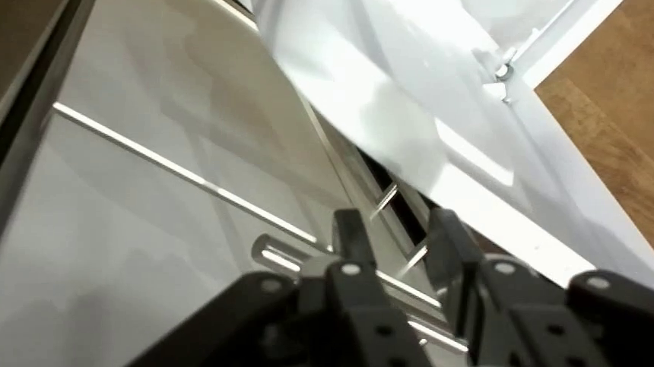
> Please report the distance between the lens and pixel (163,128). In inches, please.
12.5 in
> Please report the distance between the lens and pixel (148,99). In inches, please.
13.2 in
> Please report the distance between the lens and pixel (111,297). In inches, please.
7.4 in
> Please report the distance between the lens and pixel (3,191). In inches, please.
7.9 in
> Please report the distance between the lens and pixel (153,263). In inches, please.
8.5 in
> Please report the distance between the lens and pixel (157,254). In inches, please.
8.7 in
